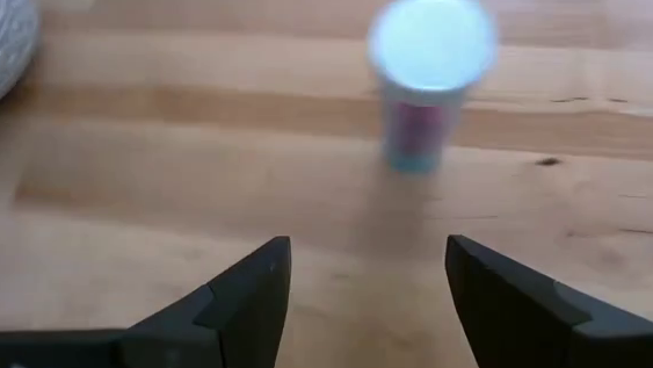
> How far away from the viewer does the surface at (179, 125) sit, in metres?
~0.157 m
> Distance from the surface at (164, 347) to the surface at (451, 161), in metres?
~0.118 m
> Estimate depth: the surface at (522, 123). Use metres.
~0.138 m
